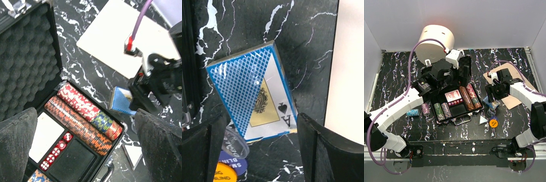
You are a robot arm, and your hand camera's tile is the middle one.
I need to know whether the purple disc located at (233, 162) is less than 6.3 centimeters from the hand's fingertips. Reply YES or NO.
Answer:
NO
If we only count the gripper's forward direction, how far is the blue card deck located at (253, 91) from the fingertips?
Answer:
around 2.3 centimeters
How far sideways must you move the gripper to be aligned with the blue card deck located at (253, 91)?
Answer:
left: 0.6 centimeters
